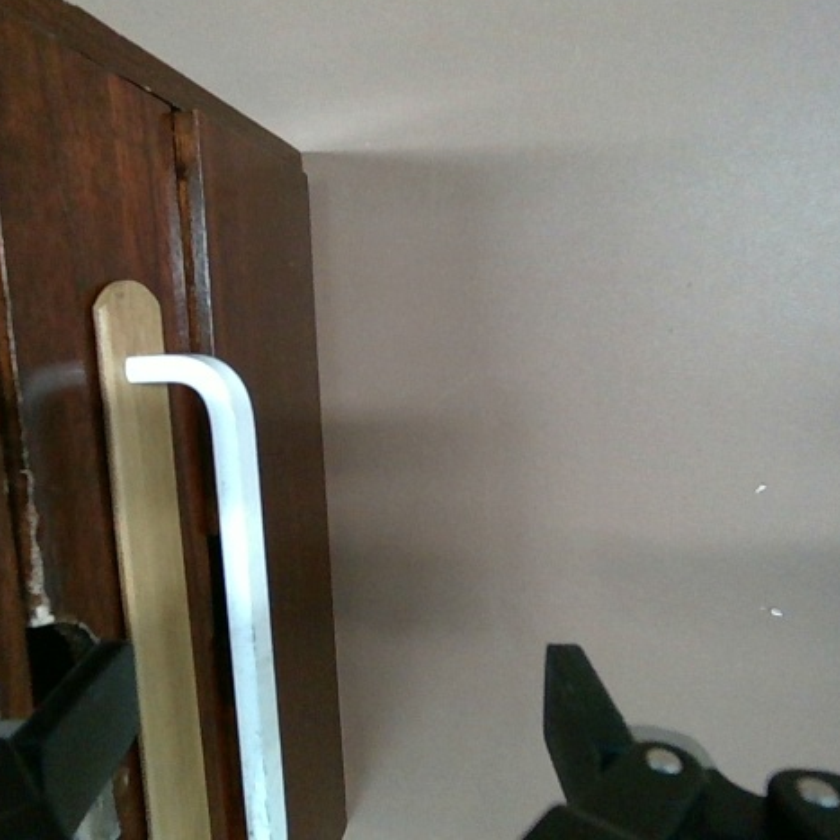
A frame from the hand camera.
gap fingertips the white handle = 85 mm
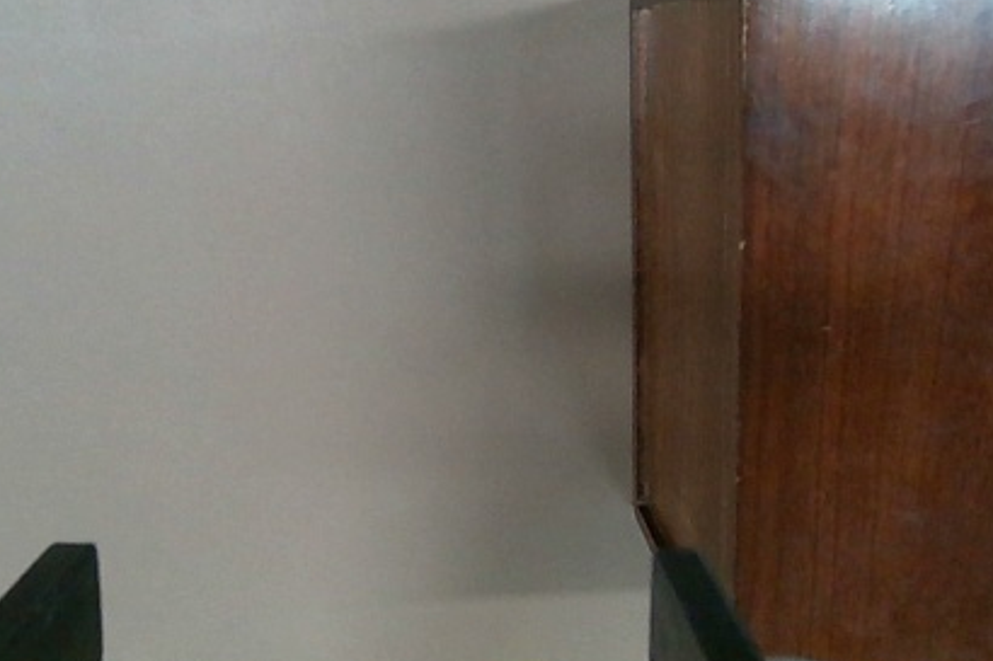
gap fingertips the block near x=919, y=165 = 318 mm
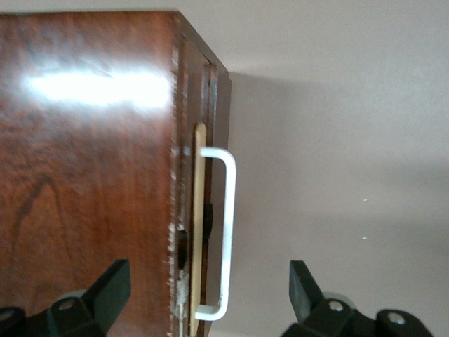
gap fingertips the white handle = 117 mm
